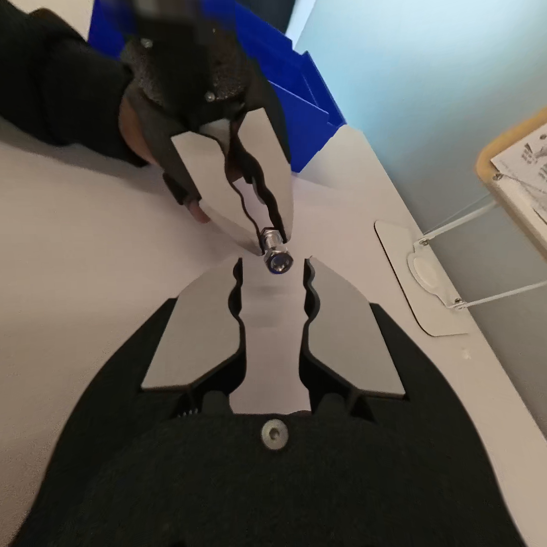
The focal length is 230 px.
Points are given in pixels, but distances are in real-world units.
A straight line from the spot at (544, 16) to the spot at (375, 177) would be 34.0 centimetres long.
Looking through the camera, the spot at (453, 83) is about 50.2 centimetres away.
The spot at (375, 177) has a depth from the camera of 55.0 centimetres.
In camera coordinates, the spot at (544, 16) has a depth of 39.2 centimetres.
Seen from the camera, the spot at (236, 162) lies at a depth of 19.3 centimetres.
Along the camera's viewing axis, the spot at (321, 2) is 87.5 centimetres out.
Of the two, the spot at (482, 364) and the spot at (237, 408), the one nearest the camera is the spot at (237, 408).
